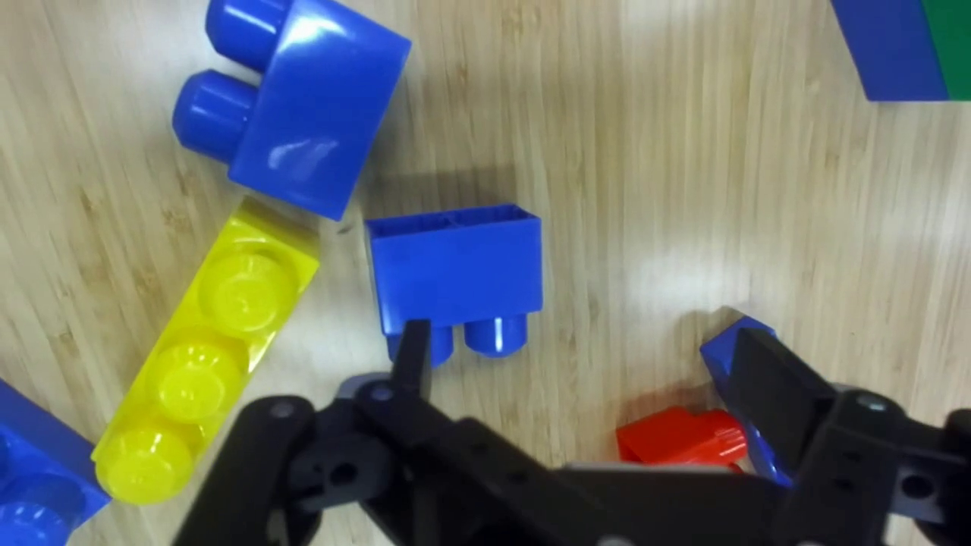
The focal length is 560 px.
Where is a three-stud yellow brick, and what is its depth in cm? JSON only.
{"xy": [200, 378], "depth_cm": 16.6}
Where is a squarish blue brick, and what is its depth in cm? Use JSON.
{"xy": [459, 266], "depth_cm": 19.7}
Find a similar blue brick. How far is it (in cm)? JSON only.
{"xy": [318, 113], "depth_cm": 17.4}
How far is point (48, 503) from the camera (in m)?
0.190
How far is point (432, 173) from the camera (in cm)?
22.1
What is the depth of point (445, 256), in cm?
19.4
